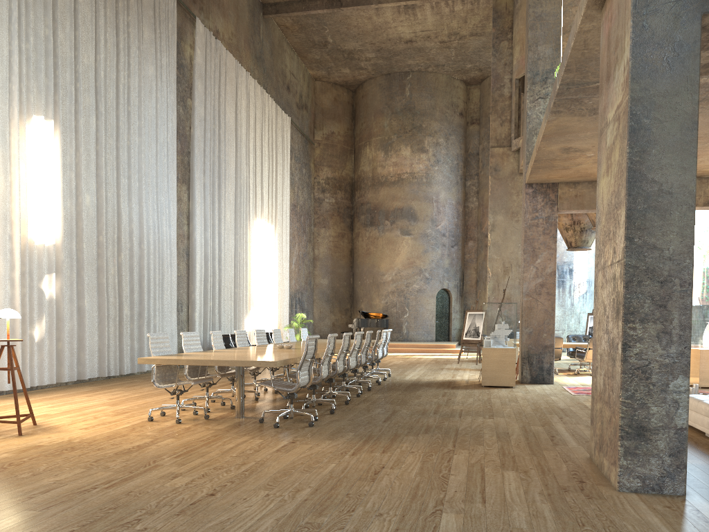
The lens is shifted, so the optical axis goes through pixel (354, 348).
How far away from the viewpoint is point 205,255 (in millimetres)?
15794

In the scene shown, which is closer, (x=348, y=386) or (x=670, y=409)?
(x=670, y=409)

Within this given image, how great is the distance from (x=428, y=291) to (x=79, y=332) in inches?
668

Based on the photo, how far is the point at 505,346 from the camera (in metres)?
25.0

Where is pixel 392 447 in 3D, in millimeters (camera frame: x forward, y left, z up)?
(5718, -355, -935)

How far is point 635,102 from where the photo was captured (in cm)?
417

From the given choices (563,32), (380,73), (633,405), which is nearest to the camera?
(633,405)

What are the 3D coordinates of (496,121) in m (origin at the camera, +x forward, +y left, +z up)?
(18.52, -4.33, 6.90)

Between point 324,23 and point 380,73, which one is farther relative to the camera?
point 380,73

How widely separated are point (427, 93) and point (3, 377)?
2127 centimetres

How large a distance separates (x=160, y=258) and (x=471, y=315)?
8646 mm

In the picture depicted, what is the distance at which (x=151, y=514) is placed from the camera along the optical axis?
370 cm

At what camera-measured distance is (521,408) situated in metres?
8.43

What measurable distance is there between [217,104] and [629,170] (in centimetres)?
1429

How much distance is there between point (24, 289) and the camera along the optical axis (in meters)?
9.52

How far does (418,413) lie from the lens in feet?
25.7

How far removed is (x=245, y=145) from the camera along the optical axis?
59.9ft

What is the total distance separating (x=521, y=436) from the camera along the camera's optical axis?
20.9 feet

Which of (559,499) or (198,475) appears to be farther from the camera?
(198,475)

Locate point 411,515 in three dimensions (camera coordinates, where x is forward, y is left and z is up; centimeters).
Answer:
(372, -35, -102)

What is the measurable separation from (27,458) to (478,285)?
76.7 feet

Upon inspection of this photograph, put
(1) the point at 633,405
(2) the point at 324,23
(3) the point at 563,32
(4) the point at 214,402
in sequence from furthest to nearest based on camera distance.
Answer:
(2) the point at 324,23, (3) the point at 563,32, (4) the point at 214,402, (1) the point at 633,405

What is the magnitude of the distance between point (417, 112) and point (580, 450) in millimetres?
22398
